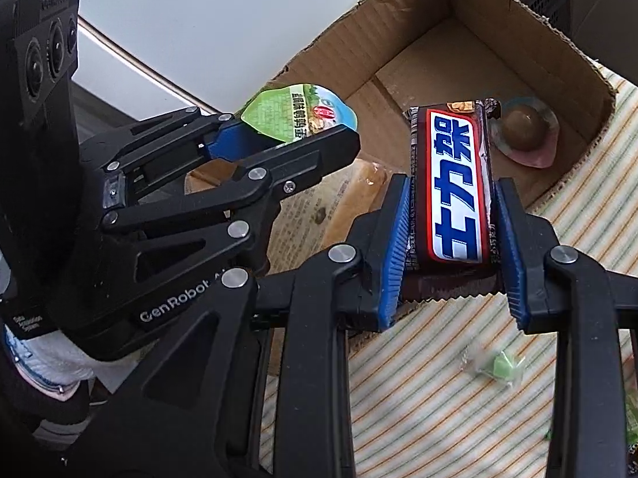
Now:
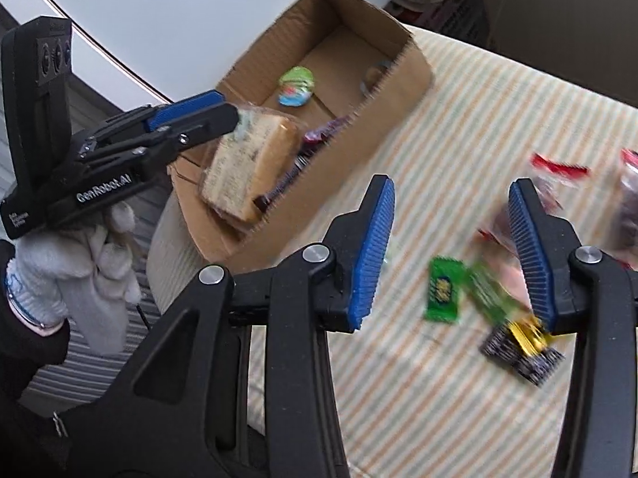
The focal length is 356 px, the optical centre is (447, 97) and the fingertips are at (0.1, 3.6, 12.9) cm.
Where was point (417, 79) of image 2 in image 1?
[595, 147]
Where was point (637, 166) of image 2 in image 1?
out of view
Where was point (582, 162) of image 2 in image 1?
out of view
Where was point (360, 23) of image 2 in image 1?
[490, 26]
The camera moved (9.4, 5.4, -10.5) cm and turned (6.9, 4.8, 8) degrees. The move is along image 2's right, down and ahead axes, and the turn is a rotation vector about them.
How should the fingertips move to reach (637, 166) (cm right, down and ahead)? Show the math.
Same point in image 1: out of view, so can't triangulate
Depth ≈ 21.3 cm
Right of the camera ≈ 12.9 cm
Down from the camera ≈ 4.7 cm
Offset = (right, down, depth) - fingertips = (12.9, 4.7, 21.3) - (0.1, 3.6, 12.9) = (12.8, 1.1, 8.4) cm
If I closed now, would that point be between the fingertips? no
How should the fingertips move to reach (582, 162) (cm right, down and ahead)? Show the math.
Same point in image 1: out of view, so can't triangulate
Depth ≈ 24.5 cm
Right of the camera ≈ 9.9 cm
Down from the camera ≈ 4.8 cm
Offset = (right, down, depth) - fingertips = (9.9, 4.8, 24.5) - (0.1, 3.6, 12.9) = (9.8, 1.2, 11.6) cm
If I closed now, would that point be between the fingertips? no
